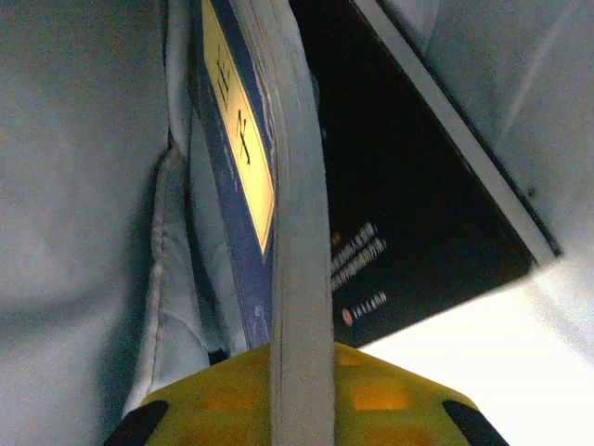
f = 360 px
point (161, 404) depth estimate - 6.3 centimeters.
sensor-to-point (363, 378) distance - 7.2 centimeters.
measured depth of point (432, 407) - 6.1 centimeters.
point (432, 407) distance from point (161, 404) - 4.7 centimeters.
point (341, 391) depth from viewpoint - 7.0 centimeters.
